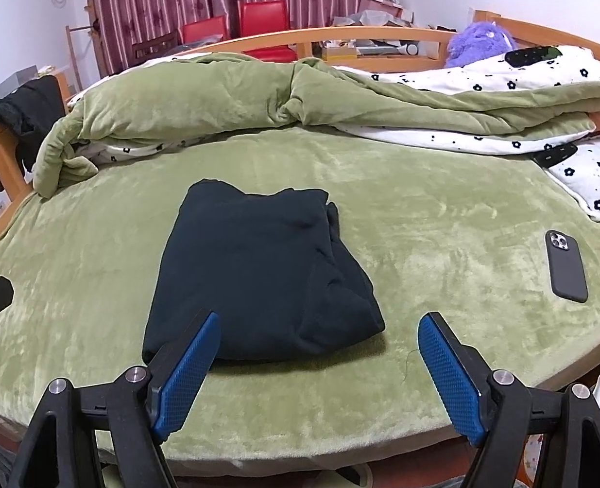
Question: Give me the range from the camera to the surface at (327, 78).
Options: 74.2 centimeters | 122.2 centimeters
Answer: 74.2 centimeters

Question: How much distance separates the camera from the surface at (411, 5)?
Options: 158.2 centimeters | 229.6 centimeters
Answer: 158.2 centimeters

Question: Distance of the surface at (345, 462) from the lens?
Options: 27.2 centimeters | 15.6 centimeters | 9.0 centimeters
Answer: 27.2 centimeters

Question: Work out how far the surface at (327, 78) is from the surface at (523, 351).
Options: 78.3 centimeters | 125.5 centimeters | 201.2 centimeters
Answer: 78.3 centimeters

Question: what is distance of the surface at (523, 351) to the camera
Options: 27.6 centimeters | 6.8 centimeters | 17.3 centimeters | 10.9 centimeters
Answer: 27.6 centimeters

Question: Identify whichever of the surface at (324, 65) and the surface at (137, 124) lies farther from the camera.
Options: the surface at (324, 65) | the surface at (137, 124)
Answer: the surface at (324, 65)

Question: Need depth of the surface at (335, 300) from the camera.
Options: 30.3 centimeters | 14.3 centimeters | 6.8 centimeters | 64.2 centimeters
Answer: 30.3 centimeters

